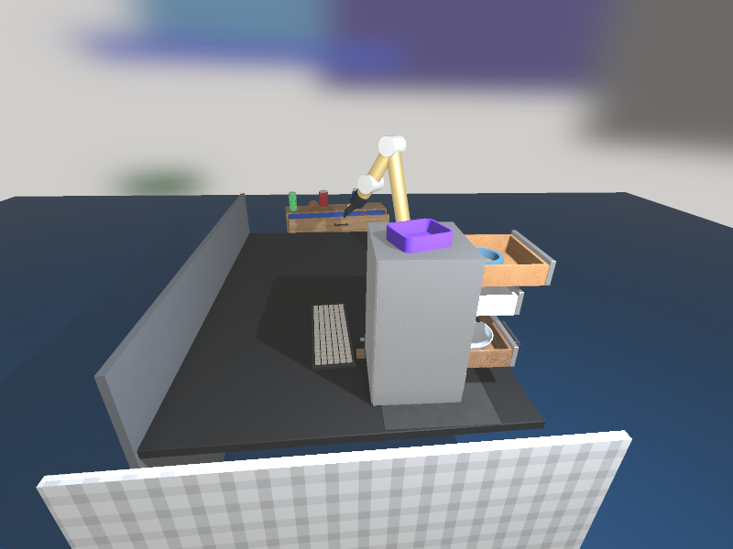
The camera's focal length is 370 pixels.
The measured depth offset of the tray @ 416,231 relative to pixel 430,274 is five inches.
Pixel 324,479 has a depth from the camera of twenty-five inches.
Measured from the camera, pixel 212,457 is fifty-four inches away.
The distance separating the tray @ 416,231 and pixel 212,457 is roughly forty-five inches.
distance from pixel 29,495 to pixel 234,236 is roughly forty-nine inches
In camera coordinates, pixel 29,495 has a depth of fifty-four inches.
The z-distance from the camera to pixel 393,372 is thirty-seven inches.
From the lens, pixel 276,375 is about forty-three inches away.
